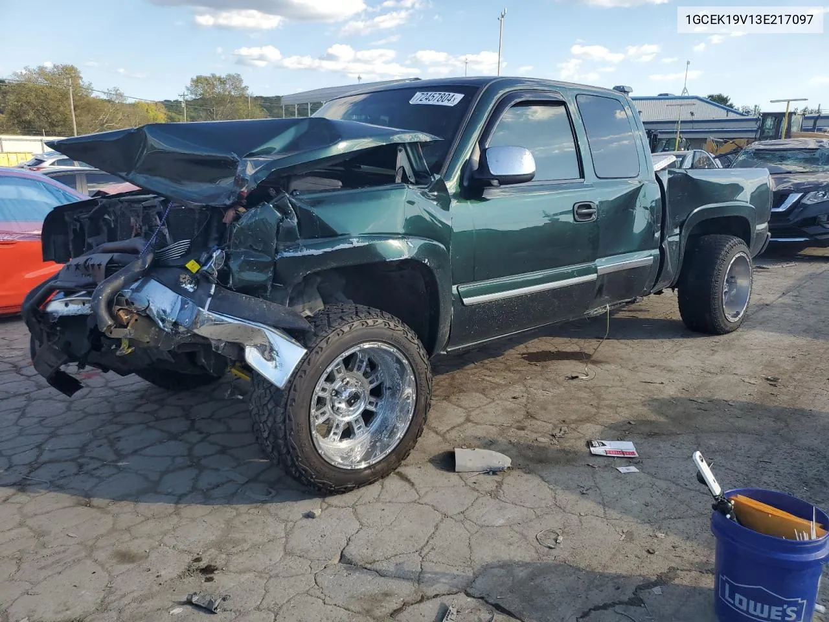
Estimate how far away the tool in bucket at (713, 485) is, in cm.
219.3
